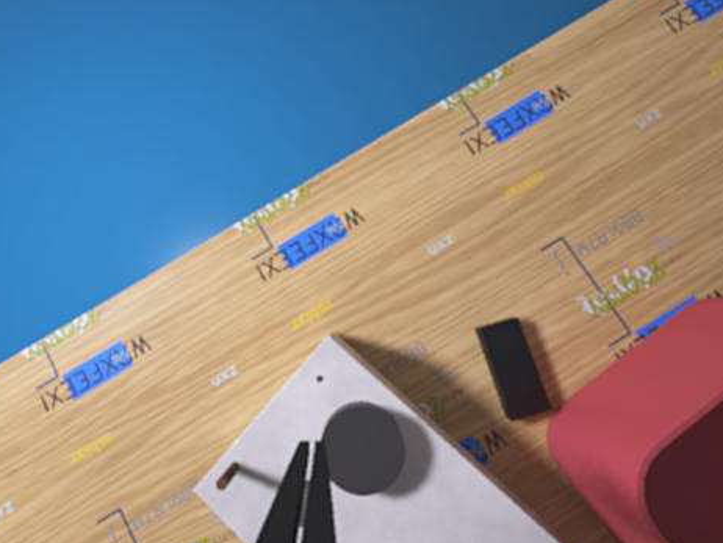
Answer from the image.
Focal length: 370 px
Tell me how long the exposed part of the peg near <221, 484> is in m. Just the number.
0.022
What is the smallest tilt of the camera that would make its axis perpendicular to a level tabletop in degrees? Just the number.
7
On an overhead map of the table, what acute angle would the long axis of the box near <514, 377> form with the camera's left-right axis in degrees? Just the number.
73
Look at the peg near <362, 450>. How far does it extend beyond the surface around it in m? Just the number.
0.012
